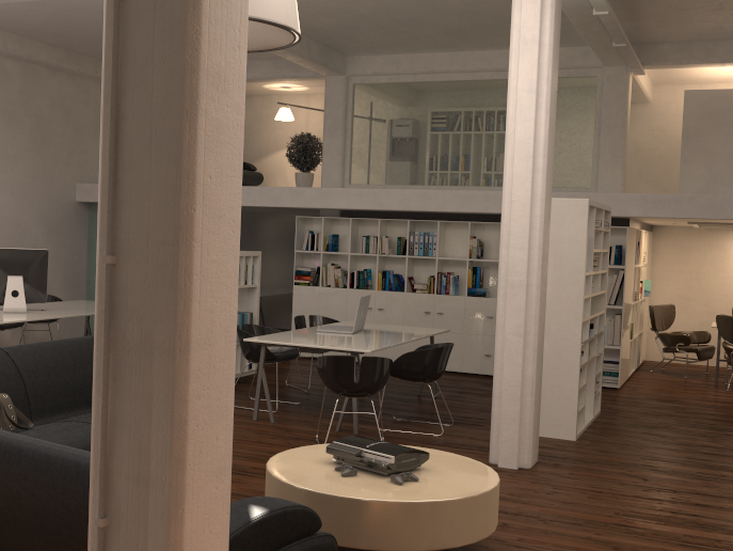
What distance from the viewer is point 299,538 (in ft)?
16.1

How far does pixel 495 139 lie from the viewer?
15.9 meters

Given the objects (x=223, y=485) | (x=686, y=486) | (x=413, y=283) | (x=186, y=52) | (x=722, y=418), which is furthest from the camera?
(x=413, y=283)

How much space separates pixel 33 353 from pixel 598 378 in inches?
294

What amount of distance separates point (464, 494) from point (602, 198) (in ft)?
29.8

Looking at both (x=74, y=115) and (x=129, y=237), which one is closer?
(x=129, y=237)

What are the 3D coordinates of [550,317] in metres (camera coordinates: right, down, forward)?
(2.06, 0.48, 10.80)

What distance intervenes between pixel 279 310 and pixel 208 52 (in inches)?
728

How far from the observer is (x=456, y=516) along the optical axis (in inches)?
235

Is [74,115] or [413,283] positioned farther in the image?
[74,115]

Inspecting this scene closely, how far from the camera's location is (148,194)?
3283 mm

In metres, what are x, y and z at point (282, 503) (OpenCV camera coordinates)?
(-0.43, 1.16, 4.81)

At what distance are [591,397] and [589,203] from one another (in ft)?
8.91

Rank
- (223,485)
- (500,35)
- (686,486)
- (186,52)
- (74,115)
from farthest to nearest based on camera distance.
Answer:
(74,115) > (500,35) > (686,486) > (223,485) > (186,52)

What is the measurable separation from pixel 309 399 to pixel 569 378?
3.52 metres

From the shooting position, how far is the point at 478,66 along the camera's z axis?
1583 centimetres

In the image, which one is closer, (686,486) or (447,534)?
(447,534)

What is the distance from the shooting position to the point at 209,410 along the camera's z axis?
343cm

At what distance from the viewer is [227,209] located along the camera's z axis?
3475 millimetres

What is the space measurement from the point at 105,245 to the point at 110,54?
0.68 metres

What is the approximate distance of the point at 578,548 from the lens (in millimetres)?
6928

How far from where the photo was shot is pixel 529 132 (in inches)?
359

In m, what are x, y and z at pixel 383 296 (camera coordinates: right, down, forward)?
(0.28, 0.35, 16.01)
